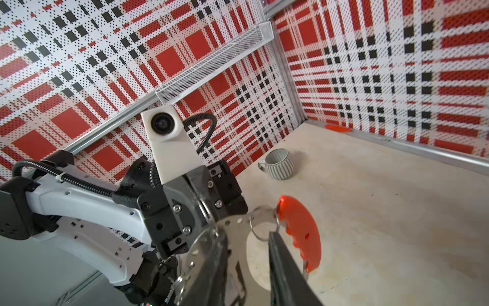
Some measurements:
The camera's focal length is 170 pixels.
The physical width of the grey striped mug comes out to 3.6in.
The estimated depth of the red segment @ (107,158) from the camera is 23.9in.
